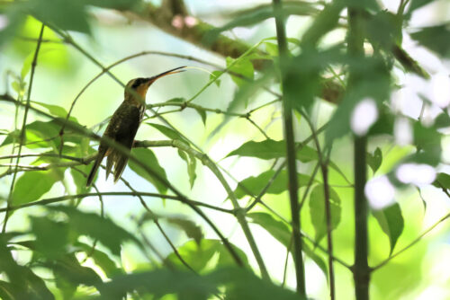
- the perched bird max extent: 5 inches
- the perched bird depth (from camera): 30 inches
